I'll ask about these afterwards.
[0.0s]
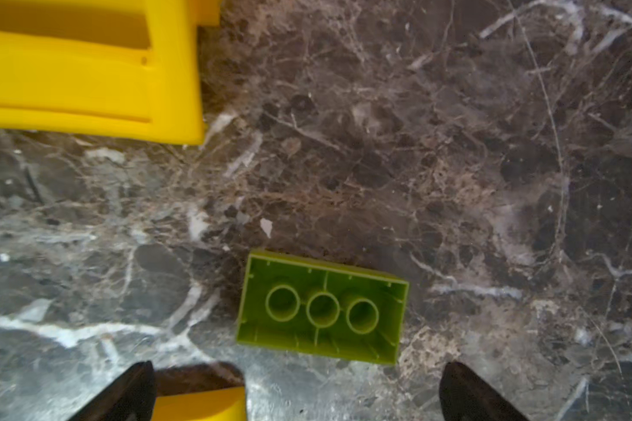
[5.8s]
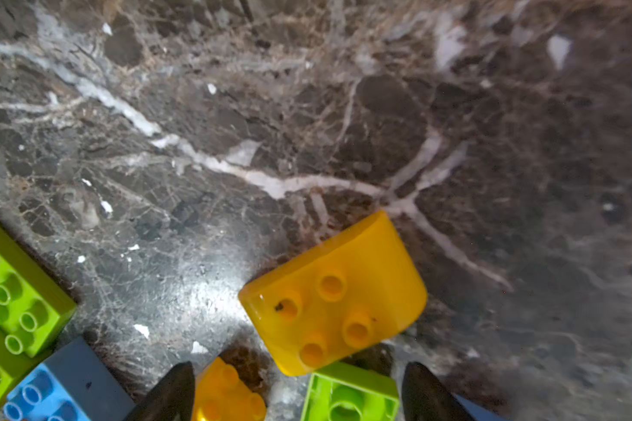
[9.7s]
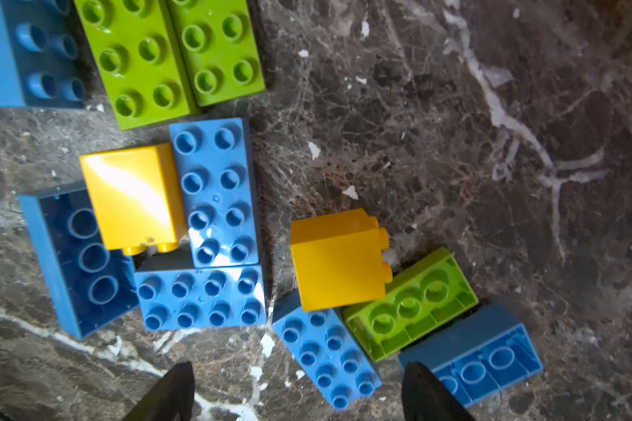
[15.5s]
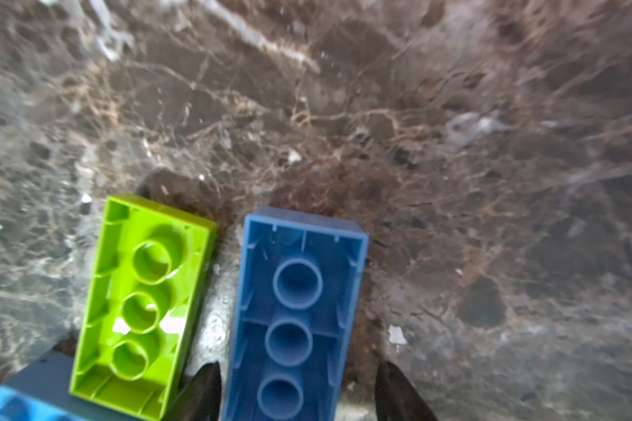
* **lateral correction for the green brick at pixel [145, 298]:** Left
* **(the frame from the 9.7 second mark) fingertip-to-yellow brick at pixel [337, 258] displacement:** Right by 2 cm, up by 1 cm and forward by 4 cm
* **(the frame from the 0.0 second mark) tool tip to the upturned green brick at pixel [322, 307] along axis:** 3 cm
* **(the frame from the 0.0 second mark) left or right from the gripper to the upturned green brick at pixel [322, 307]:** Right
